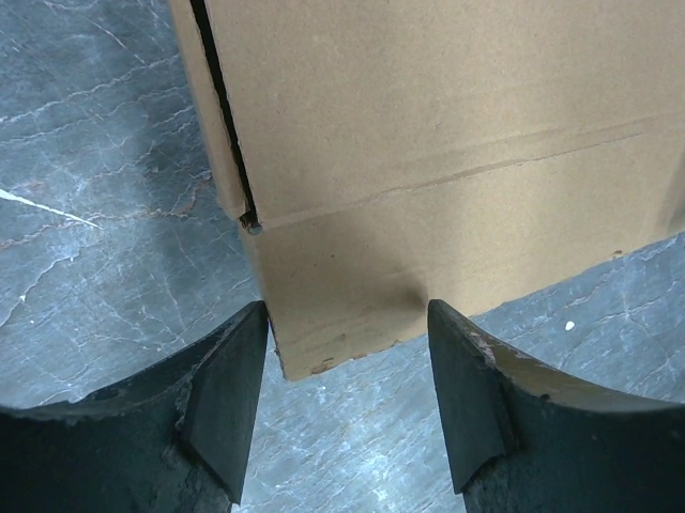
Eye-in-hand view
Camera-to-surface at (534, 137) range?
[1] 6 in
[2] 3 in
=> 1
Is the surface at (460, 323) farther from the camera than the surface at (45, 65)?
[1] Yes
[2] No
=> 2
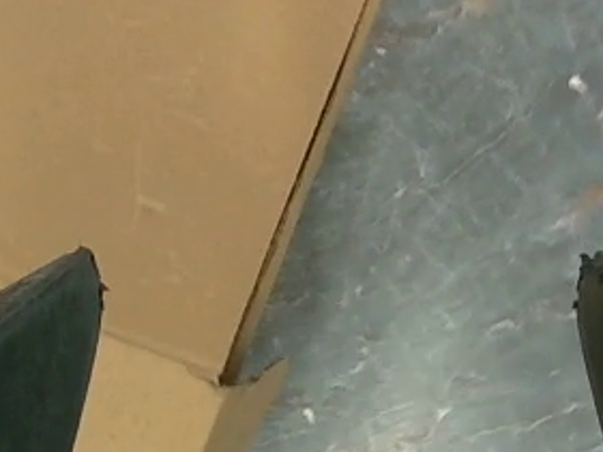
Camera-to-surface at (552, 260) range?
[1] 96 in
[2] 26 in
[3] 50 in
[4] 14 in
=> 4
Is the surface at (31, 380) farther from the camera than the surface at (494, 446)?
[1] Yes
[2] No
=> 2
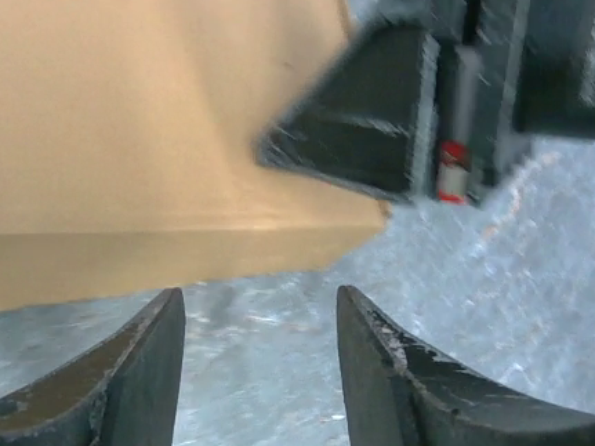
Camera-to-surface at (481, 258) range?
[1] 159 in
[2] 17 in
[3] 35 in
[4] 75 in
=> 2
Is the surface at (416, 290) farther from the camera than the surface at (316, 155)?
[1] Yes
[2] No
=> 1
